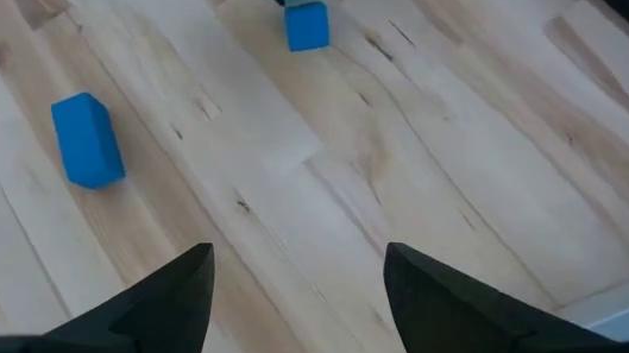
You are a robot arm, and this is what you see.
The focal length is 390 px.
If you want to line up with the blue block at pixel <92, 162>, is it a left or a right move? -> Easy: left.
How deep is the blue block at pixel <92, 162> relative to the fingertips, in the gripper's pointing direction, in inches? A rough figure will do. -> 6 inches more.
